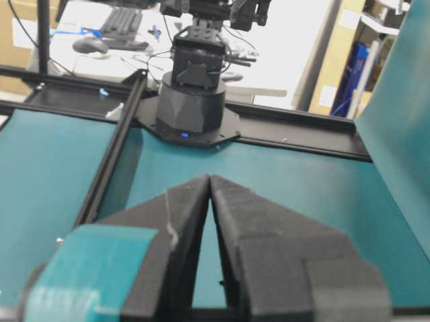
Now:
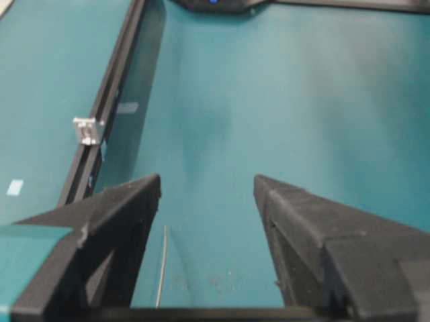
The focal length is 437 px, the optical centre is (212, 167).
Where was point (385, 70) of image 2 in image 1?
[326, 205]
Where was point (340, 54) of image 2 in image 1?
[289, 189]
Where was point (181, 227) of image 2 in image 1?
out of view
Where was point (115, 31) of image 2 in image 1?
[97, 155]
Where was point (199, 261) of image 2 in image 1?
out of view
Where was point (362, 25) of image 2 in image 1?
[308, 165]
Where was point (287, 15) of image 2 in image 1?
[246, 151]
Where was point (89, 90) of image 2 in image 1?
[70, 207]
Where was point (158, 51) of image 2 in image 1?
[133, 176]
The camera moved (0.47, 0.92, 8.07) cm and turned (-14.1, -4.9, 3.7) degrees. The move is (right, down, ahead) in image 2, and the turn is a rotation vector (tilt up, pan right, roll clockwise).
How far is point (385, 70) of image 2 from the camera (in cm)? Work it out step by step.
Same point in image 1: (326, 205)
Lens distortion: small
With the camera's turn undone = (326, 205) rotated by (14.1, 4.9, -3.7) degrees = (367, 87)
Disparity in x = 367 - 385 = -18 px
Pixels from centre = 367 - 212 = 155 px
Depth = (focal length · move right - pixels from centre · move ahead) / disparity = (437 · 0.47 - 155 · 8.07) / (-18) = (205.39 - 1250.85) / (-18) = -1045.46 / (-18) = 58.1 cm
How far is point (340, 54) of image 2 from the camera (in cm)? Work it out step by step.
Same point in image 1: (289, 189)
Lens distortion: small
With the camera's turn undone = (289, 189) rotated by (14.1, 4.9, -3.7) degrees = (328, 73)
Disparity in y = 73 - 54 = 19 px
Pixels from centre = 73 - 167 = -94 px
Depth = (focal length · move down - pixels from centre · move ahead) / disparity = (437 · 0.92 - (-94) · 8.07) / 19 = (402.04 - (-758.58)) / 19 = 1160.62 / 19 = 61.1 cm
